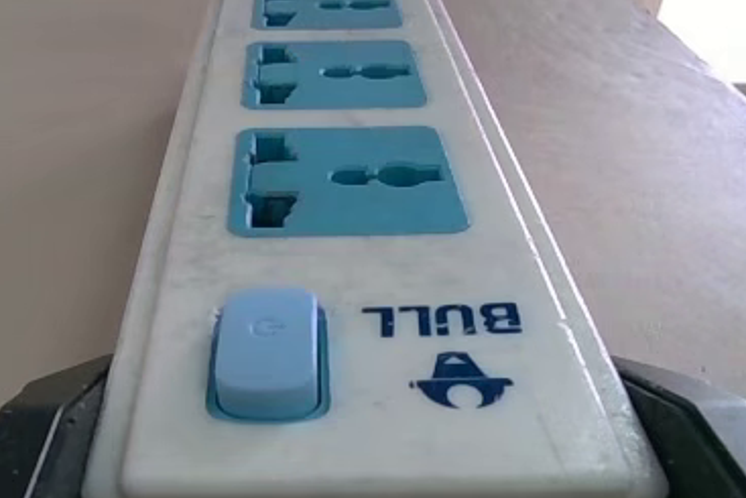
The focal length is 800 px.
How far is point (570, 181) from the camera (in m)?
0.21
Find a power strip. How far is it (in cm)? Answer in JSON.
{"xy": [368, 431], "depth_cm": 7.9}
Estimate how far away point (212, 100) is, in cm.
14.3
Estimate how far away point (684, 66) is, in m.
0.27
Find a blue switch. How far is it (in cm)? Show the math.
Location: (265, 381)
Endpoints: (214, 354), (324, 354)
Size in the image = 324 - 214 = 110 px
Physical size ≈ 1.1 cm
Depth = focal length * physical size / size in the image = 800 * 1.1 / 110 = 8.0 cm
